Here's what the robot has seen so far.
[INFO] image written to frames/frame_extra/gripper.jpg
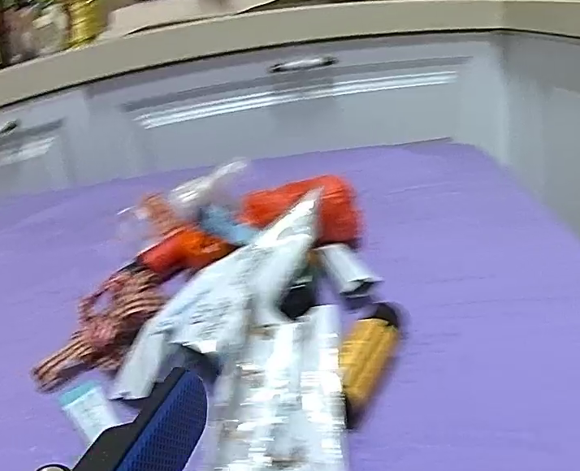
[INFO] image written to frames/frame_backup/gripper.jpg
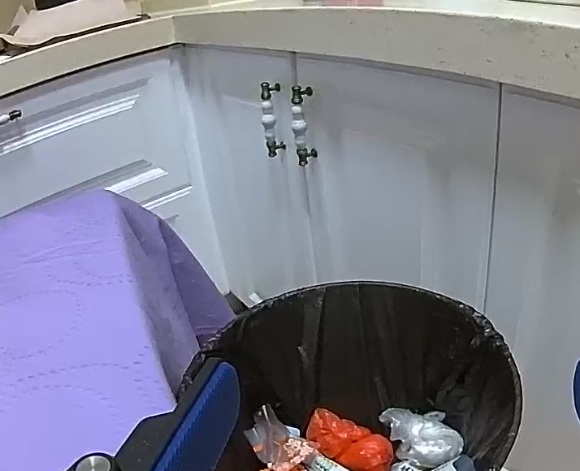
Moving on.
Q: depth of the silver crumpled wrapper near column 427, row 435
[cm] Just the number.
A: 43.8
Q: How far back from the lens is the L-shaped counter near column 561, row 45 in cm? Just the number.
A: 32.9
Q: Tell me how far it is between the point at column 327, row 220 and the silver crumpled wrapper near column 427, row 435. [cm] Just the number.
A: 40.6
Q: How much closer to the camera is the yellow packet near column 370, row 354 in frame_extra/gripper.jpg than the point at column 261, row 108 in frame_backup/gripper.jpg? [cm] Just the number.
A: 58.4
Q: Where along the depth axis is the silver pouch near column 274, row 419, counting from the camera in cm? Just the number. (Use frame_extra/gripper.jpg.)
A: 18.0
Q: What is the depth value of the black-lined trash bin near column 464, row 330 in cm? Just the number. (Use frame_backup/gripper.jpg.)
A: 41.7
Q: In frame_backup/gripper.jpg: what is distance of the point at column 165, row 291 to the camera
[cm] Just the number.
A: 57.8
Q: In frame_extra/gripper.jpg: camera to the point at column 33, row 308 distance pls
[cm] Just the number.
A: 34.4
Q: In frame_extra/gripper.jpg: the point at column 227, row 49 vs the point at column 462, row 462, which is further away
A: point at column 227, row 49
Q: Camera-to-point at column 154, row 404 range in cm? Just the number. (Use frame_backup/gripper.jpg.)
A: 28.8
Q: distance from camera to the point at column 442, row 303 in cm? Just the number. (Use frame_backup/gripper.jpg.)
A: 43.5
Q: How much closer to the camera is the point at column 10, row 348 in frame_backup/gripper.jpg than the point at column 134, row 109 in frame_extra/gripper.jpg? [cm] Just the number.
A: 50.5
